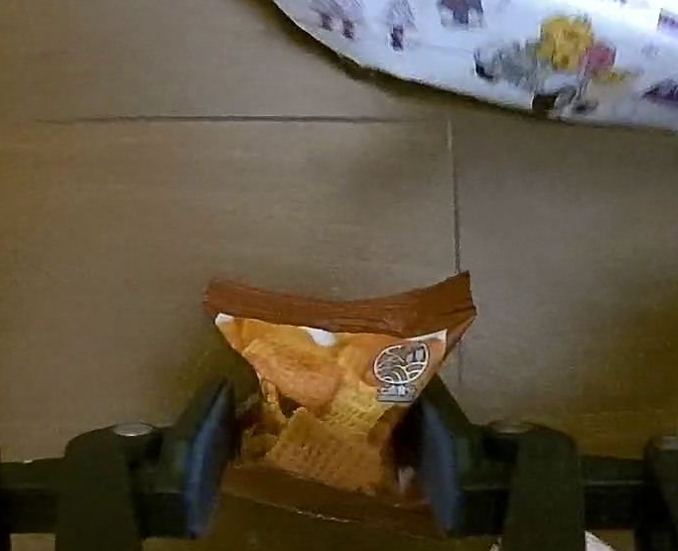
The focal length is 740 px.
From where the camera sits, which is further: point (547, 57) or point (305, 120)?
point (305, 120)

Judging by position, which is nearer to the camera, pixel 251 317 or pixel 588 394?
pixel 251 317

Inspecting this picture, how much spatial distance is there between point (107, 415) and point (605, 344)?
0.496 feet

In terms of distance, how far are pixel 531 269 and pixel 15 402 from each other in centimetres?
15.9

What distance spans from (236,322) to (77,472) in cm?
5.5

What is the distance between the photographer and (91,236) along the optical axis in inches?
8.18

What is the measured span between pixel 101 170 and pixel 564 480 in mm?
165

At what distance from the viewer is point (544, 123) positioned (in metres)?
0.225

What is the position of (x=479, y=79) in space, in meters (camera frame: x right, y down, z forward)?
(0.040, -0.055, 0.205)

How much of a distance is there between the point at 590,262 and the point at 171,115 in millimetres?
135

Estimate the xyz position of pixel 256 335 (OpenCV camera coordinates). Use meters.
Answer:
(-0.015, 0.011, 0.140)

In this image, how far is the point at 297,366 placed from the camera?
0.137 m

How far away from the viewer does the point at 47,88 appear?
209mm

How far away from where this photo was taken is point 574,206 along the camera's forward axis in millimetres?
224

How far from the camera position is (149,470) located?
10.5cm

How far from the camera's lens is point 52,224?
207 mm

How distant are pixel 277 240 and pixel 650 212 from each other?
0.120 meters

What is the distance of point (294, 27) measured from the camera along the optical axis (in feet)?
0.714

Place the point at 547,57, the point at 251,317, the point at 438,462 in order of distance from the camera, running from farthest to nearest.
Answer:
the point at 547,57
the point at 251,317
the point at 438,462

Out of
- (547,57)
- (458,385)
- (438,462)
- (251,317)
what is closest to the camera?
(438,462)

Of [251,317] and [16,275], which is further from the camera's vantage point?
[16,275]

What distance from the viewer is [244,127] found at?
214mm

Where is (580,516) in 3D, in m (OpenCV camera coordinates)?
(0.028, 0.028, 0.080)
